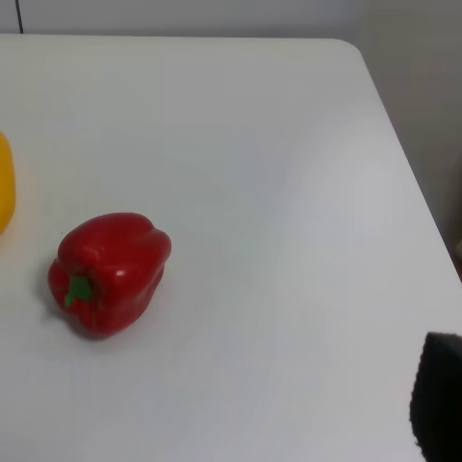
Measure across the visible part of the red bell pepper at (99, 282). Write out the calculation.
Actual size ≈ 8.9 cm
Edge pixels: (79, 323), (134, 214)
Size in pixels = √((134 − 79)² + (323 − 214)²) = 122 px
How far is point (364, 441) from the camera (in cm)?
37.2
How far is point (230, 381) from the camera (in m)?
0.399
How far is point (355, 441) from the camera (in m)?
0.372
